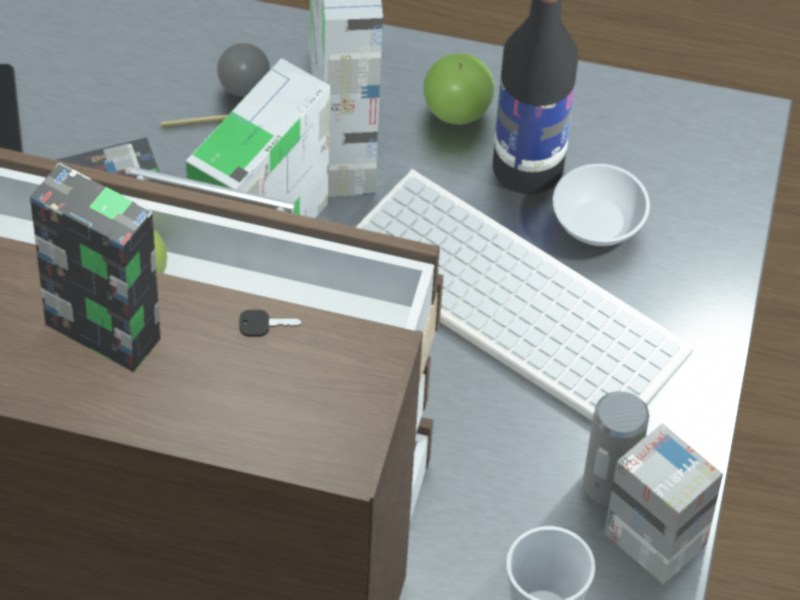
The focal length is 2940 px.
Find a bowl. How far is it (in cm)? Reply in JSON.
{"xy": [601, 204], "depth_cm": 307.0}
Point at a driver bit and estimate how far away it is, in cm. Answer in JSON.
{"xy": [193, 121], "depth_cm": 311.3}
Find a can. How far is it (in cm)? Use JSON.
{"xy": [612, 440], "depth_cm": 276.8}
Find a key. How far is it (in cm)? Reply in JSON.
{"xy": [261, 323], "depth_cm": 246.4}
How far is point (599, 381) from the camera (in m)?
2.931
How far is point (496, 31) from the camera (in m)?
4.091
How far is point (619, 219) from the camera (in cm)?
306.0
